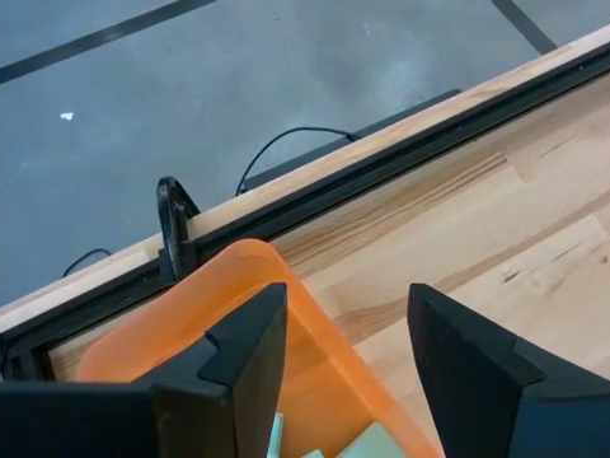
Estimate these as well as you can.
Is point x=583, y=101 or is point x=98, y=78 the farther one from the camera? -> Point x=98, y=78.
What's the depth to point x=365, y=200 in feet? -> 1.1 ft.
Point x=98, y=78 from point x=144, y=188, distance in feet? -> 1.7 ft.
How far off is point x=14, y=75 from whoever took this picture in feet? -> 5.0 ft.
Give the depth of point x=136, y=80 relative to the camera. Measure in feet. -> 4.9 ft.
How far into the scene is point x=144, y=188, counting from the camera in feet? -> 4.4 ft.
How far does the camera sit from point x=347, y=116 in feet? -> 4.6 ft.
